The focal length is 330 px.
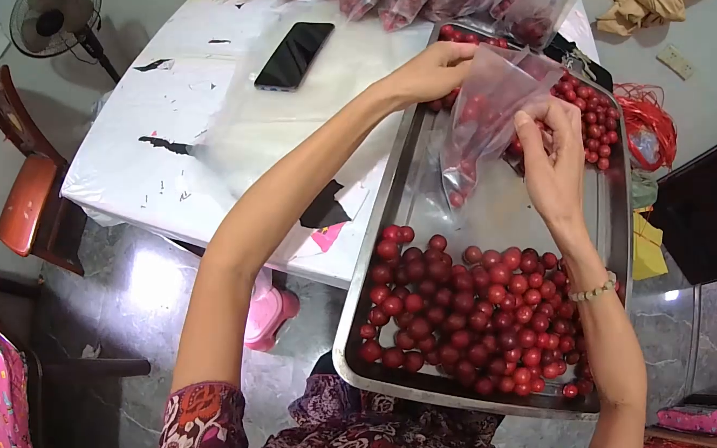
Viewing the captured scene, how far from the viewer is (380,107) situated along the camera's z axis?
30.2 cm

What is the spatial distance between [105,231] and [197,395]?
4.883ft

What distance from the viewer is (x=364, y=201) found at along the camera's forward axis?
1.416 feet

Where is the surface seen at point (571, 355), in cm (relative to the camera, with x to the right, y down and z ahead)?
(28.3, 17.3, 35.4)

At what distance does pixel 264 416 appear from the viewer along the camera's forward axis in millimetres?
1051

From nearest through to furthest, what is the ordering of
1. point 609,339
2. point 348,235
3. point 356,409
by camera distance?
1. point 609,339
2. point 348,235
3. point 356,409

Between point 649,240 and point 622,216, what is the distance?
3.397ft

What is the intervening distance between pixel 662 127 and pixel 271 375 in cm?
177.0

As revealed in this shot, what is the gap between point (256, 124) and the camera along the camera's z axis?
17.92 inches

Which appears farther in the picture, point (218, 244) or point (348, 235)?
point (348, 235)

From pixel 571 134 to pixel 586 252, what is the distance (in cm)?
11.0

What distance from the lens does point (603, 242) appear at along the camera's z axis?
1.379ft

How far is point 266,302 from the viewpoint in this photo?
1032 mm

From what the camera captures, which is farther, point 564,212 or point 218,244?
point 218,244

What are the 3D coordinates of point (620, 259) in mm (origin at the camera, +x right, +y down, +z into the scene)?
(390, 44, 384)

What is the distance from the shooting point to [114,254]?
121.6 centimetres

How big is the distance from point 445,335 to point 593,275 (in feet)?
0.583

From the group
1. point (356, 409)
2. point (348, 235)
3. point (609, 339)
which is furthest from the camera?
point (356, 409)

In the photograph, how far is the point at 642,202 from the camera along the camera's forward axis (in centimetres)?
88.9

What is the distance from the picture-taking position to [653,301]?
125.1 centimetres

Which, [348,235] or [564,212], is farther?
[348,235]

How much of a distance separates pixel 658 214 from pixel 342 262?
75.89 inches

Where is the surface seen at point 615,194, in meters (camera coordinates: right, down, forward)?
(0.413, -0.060, 0.422)
